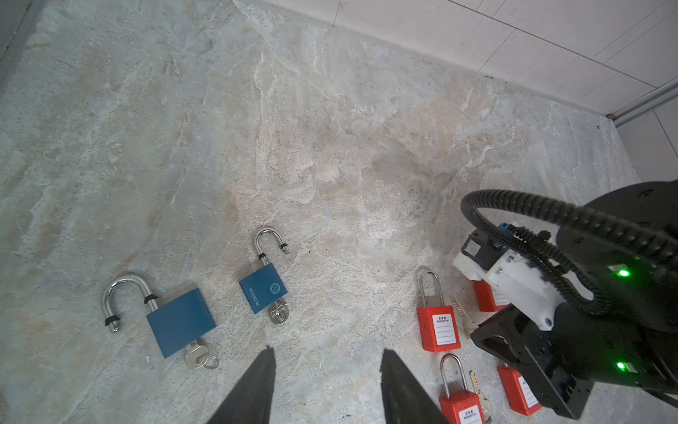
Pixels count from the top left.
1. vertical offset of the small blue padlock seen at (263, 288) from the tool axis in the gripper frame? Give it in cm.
down by 7.3cm
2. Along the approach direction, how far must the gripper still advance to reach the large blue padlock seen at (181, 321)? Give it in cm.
9.3cm
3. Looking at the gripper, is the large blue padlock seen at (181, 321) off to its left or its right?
left
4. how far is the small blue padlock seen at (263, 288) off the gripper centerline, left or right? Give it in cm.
left by 6.2cm
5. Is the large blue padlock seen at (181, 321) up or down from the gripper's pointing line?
down
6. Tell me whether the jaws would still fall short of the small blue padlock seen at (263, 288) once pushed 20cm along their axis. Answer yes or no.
no
